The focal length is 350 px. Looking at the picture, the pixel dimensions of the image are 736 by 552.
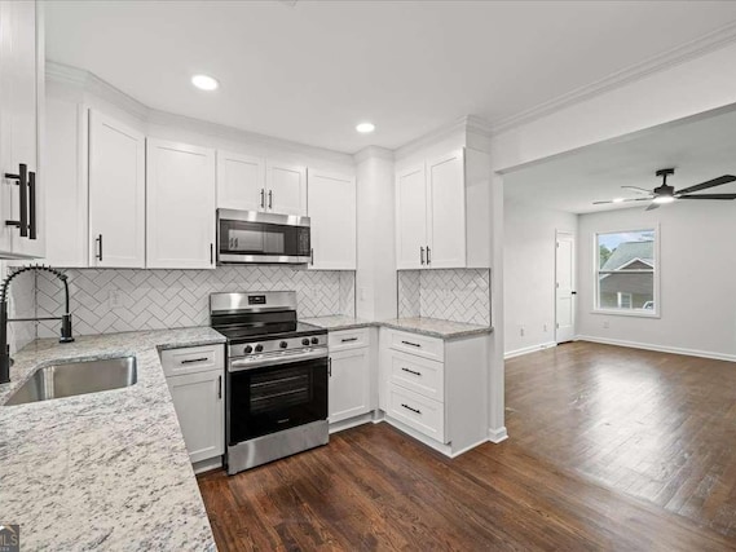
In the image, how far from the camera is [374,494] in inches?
87.5

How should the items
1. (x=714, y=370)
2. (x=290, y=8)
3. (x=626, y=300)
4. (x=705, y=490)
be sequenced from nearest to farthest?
(x=290, y=8) → (x=705, y=490) → (x=714, y=370) → (x=626, y=300)

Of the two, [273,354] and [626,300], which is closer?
[273,354]

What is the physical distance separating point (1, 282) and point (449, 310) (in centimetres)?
313

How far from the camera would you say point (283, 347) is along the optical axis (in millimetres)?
2611

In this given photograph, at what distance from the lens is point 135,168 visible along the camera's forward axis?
2.36m

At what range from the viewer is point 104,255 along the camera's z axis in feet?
7.08

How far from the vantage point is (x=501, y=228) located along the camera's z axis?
118 inches

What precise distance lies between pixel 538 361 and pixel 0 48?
20.2 ft

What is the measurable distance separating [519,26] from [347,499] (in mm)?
2794

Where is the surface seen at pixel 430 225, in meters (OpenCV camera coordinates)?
(0.54, -0.44, 3.13)

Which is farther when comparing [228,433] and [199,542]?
[228,433]

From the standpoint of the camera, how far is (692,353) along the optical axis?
5.92 metres

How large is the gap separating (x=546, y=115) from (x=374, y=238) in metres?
1.66

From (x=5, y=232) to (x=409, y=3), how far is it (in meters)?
1.75

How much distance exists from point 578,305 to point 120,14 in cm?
806

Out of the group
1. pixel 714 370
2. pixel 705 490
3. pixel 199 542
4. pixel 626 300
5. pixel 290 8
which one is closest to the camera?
pixel 199 542

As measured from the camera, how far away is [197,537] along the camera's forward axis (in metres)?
0.56

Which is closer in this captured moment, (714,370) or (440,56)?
(440,56)

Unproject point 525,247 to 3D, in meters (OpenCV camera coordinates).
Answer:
(2.67, -0.48, 6.12)

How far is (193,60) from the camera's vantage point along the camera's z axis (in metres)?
1.95

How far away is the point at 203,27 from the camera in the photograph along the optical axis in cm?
171

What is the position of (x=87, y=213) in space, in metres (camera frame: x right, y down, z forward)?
(-1.74, -0.38, 2.08)
